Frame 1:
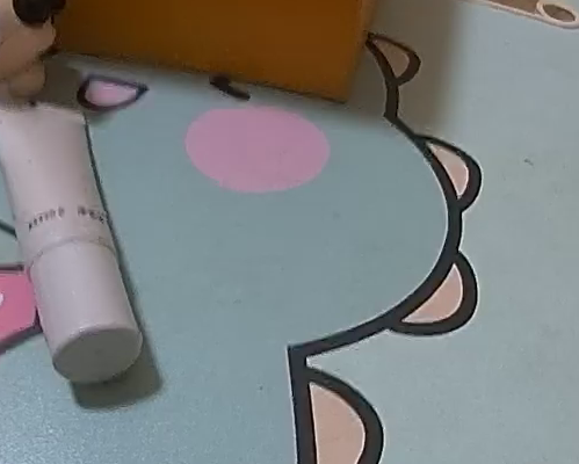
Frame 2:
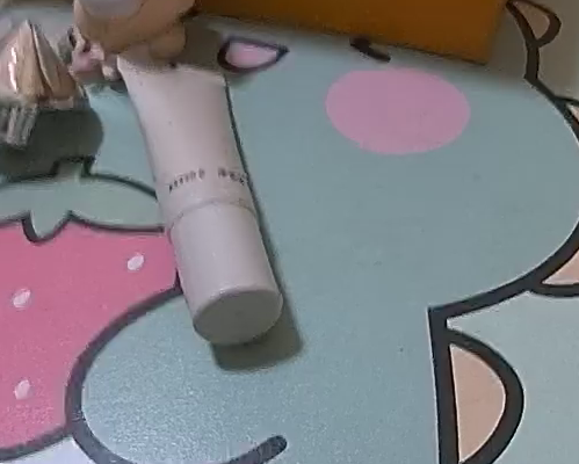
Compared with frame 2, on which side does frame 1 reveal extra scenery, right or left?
right
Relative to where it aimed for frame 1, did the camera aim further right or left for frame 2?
left
